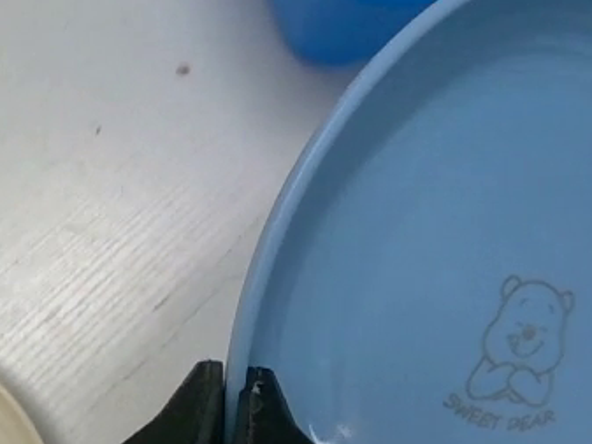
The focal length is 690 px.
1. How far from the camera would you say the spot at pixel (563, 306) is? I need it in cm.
20.0 cm
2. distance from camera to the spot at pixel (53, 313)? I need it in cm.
32.2 cm
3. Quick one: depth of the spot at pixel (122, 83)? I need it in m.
0.359 m
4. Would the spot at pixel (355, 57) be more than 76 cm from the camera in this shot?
No
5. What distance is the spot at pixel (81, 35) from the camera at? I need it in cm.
36.1 cm
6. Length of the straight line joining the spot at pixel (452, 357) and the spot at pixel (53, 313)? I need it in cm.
21.0 cm
